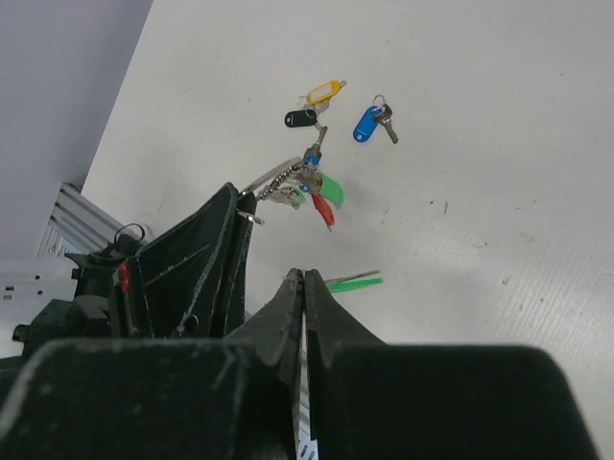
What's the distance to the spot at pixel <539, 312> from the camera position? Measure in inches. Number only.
14.5
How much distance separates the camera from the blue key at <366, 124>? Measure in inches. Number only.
18.1
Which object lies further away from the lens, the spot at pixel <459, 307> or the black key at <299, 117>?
black key at <299, 117>
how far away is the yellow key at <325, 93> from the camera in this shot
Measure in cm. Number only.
48.9
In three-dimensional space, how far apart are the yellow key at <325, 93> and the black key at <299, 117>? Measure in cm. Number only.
4.6
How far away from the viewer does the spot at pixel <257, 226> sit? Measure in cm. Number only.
52.2
